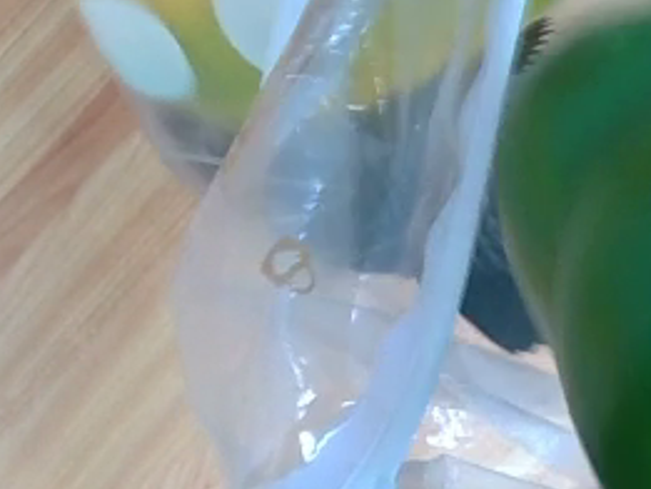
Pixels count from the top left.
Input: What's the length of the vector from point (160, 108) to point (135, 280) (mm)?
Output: approximately 50mm
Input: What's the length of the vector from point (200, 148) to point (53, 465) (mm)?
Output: approximately 102mm
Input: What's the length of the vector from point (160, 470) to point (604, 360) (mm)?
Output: approximately 247mm
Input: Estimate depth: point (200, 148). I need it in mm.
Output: approximately 285mm
